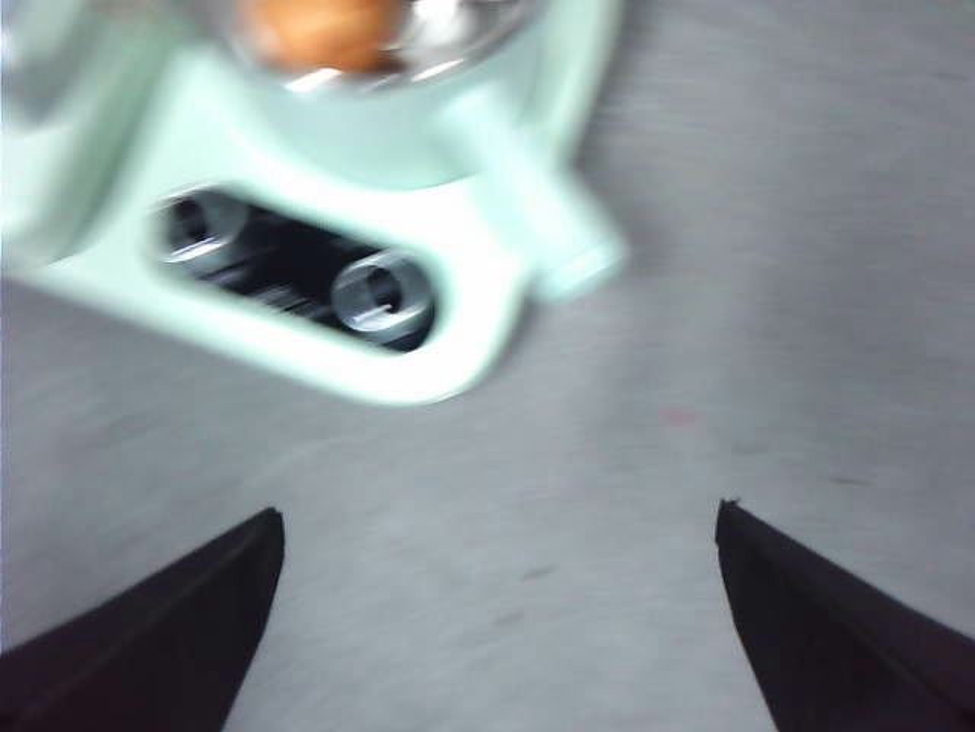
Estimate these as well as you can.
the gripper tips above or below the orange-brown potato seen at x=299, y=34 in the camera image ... below
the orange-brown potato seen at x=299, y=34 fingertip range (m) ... 0.200
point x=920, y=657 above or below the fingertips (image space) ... below
